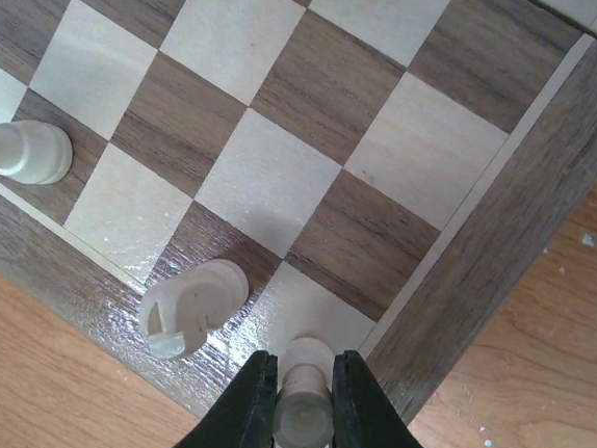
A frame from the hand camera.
what is distance of point (567, 98) to the camera
Give it in inches. No need to be exact.
=> 4 inches
the depth at point (17, 180)?
A: 2 inches
B: 8 inches
C: 4 inches
=> C
How far apart are point (17, 180) and point (305, 296) in real space, point to point?
A: 26 inches
B: 3 inches
C: 13 inches
D: 7 inches
=> B
Need to know how much deeper point (146, 404) is than point (29, 240). Give it in inches. No need to be exact.
=> 1 inch
closest to cam between point (305, 296) and point (19, 340)?
A: point (19, 340)
B: point (305, 296)
=> B
I want to know how far point (186, 217) is from the camera.
A: 2 inches
B: 5 inches
C: 8 inches
=> B
